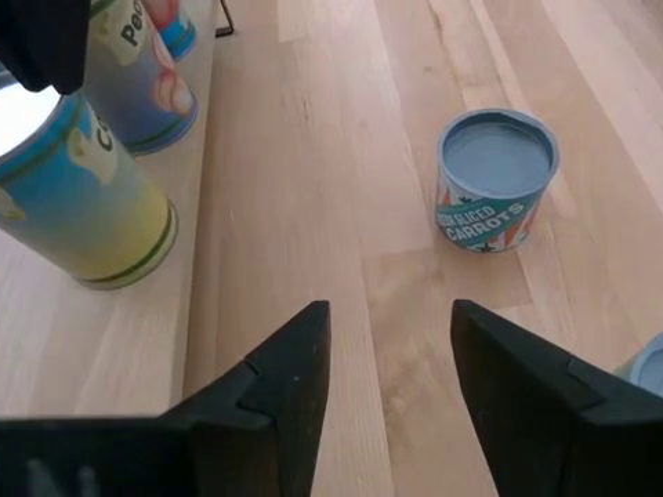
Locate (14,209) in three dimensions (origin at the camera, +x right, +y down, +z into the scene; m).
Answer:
(-0.128, -0.016, 0.187)

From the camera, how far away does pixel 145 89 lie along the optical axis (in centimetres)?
26.7

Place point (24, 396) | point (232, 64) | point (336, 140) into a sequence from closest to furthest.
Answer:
point (24, 396), point (336, 140), point (232, 64)

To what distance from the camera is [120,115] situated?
0.27 m

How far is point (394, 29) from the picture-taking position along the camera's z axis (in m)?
0.40

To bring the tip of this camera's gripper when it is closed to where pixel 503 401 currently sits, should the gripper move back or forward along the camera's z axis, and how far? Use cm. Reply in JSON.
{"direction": "back", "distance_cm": 3.2}

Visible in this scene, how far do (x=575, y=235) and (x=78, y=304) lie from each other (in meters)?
0.29

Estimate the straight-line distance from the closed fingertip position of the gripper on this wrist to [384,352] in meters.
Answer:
0.15

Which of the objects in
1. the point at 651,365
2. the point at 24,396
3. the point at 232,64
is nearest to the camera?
the point at 651,365

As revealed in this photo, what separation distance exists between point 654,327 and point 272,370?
0.25 meters

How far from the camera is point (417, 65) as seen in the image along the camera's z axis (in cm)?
36.8

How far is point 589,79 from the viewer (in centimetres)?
33.0

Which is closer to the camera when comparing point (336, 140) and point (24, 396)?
point (24, 396)

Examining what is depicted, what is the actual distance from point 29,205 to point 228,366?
0.13 m

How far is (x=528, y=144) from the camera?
24.6 cm

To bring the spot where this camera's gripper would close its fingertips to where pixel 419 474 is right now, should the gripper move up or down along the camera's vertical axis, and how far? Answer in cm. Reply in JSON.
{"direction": "down", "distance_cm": 9.5}

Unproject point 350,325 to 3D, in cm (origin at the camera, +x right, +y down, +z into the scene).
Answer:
(1.1, 4.6, 26.5)

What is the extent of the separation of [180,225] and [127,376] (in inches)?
3.47

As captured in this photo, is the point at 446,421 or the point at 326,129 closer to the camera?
the point at 446,421

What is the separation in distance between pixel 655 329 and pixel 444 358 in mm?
117

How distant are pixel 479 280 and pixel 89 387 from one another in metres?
0.22

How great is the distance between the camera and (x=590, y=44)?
34.8 centimetres

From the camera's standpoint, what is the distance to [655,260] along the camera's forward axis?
252mm

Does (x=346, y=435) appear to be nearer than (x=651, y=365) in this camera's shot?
No

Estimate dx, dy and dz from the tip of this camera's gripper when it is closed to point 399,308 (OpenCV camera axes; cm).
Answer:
(2.4, 1.8, 15.7)

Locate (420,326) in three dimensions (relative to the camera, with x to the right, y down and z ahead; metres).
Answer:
(0.052, 0.045, 0.257)

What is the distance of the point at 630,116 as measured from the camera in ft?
1.00
